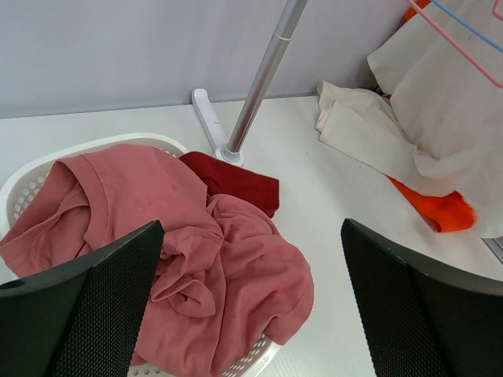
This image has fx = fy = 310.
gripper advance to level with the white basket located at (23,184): 161 mm
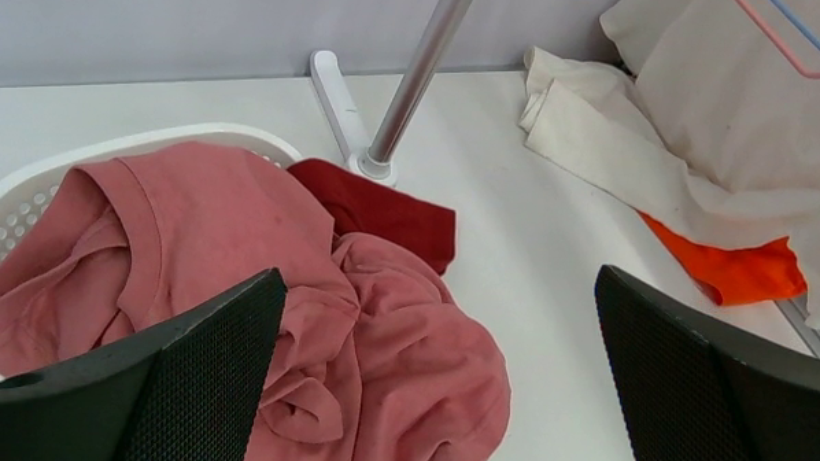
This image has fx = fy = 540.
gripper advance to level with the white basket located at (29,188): 175 mm
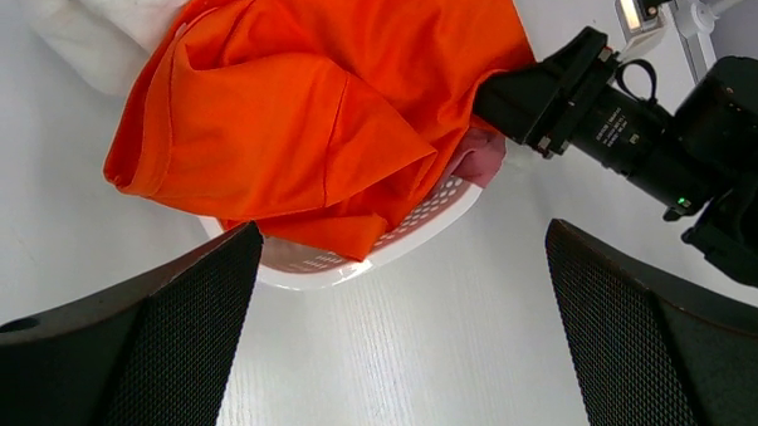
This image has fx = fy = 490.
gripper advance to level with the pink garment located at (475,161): 176 mm
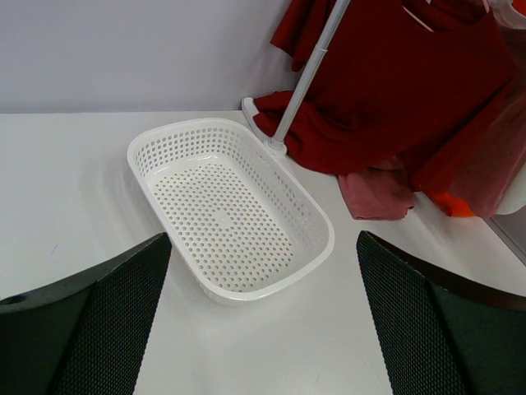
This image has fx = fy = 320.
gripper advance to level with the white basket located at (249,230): 246 mm
